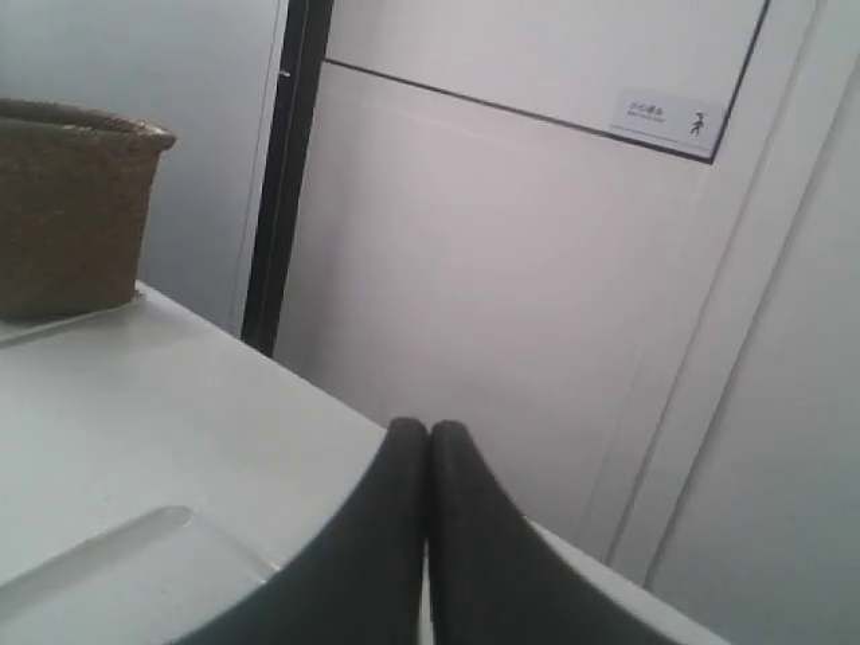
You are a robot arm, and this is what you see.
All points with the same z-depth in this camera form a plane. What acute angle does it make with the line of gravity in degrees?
19
